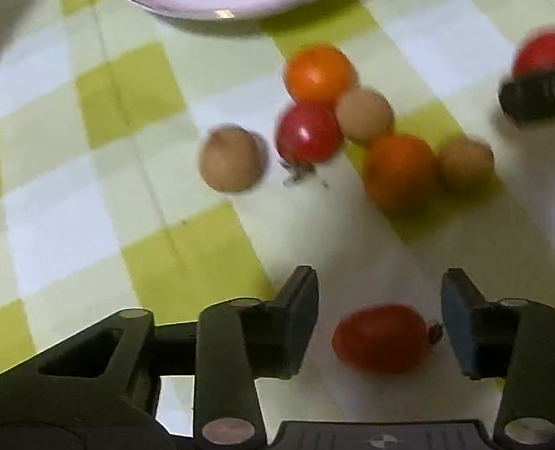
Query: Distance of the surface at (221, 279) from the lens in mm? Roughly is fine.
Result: About 219 millimeters
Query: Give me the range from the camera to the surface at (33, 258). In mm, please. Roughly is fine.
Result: About 233 millimeters
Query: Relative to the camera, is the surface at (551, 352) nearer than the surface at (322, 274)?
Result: Yep
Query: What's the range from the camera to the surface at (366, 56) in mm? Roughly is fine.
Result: About 258 millimeters
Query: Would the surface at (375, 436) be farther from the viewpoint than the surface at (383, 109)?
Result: Nope
